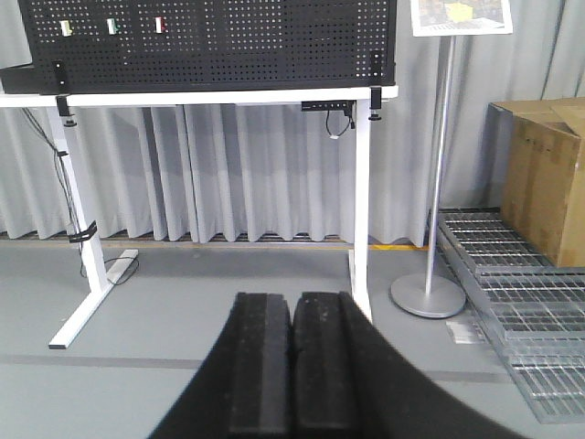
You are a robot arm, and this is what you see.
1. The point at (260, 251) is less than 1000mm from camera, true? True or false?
false
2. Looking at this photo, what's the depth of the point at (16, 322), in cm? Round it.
I'd estimate 170cm.
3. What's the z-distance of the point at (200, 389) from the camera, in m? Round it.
Maybe 0.08m.
